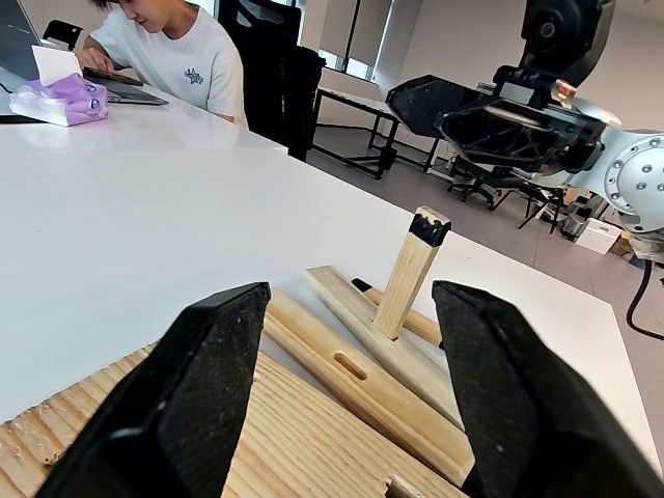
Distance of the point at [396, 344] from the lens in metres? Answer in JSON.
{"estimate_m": 0.277}
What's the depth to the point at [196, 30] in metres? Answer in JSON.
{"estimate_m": 0.951}
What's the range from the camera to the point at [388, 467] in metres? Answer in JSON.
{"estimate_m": 0.181}
